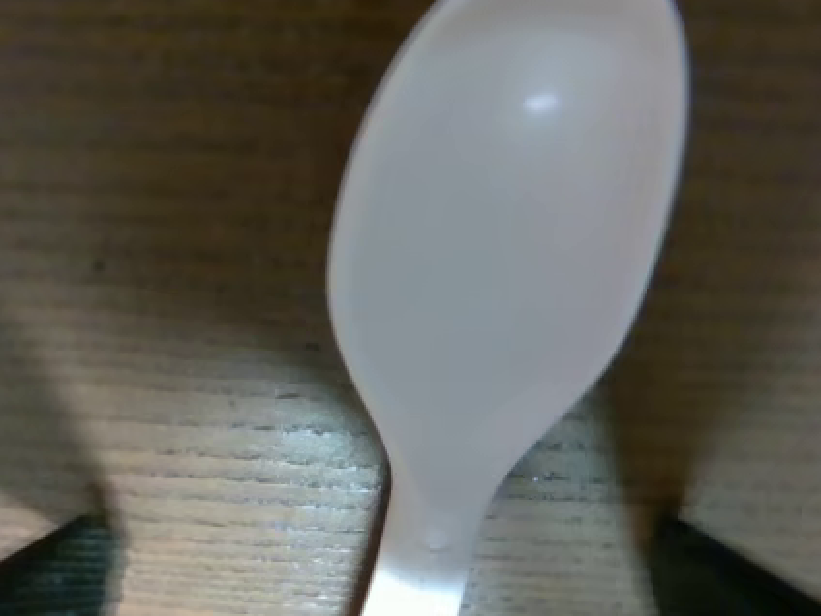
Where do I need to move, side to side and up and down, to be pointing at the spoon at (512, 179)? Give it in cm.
Right 1.4 cm; up 5.9 cm.
